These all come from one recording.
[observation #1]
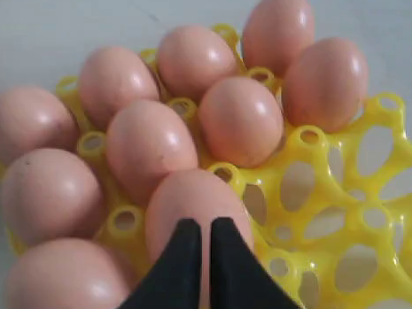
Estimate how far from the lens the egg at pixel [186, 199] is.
17.0 cm
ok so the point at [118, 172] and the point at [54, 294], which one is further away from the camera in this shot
the point at [118, 172]
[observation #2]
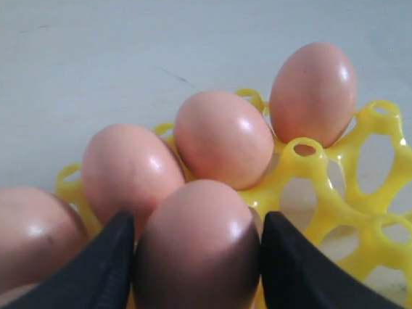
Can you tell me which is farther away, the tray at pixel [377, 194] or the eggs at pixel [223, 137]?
the tray
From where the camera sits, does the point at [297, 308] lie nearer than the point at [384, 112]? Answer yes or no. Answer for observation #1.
yes
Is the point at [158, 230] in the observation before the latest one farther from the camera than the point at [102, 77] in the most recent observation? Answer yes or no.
no
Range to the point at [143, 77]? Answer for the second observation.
27.8 cm
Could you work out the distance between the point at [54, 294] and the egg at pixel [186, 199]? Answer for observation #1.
5.7 cm
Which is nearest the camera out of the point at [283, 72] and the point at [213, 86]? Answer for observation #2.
the point at [283, 72]
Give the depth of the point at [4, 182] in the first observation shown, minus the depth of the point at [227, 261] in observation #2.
9.2 cm
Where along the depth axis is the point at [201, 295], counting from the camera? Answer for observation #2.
9.7 cm
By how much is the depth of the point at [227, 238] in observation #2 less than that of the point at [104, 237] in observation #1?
8.8 cm
